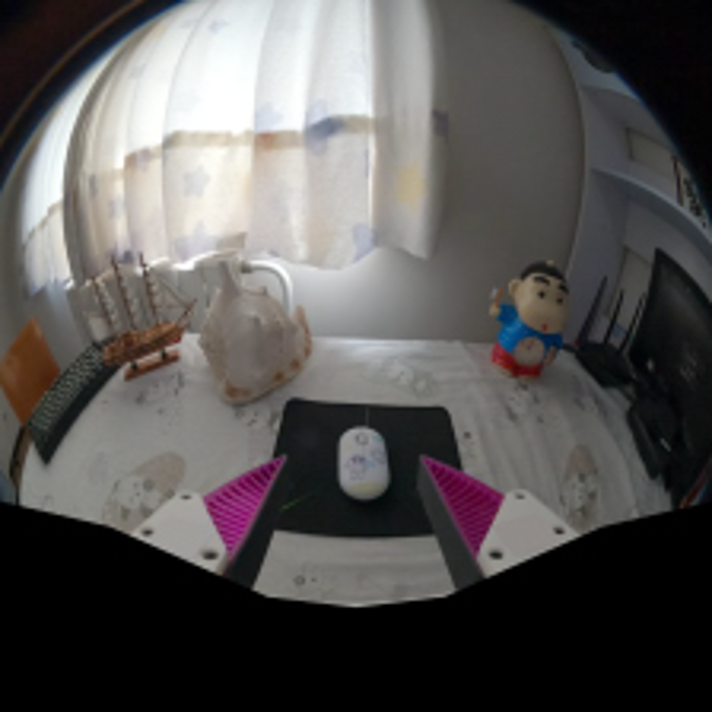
(1) Turn the image upside down: which of the mouse at (363, 475) or the model sailing ship at (144, 351) would now appear higher?
Solution: the mouse
(2) A person facing toward the camera: which side of the mouse at (363, 475) is the model sailing ship at (144, 351) on for them, left or right?
Solution: right
(3) If a spotlight crossed the photo starting at the right edge, would it light the model sailing ship at (144, 351) before or after lighting the centre?
Solution: after
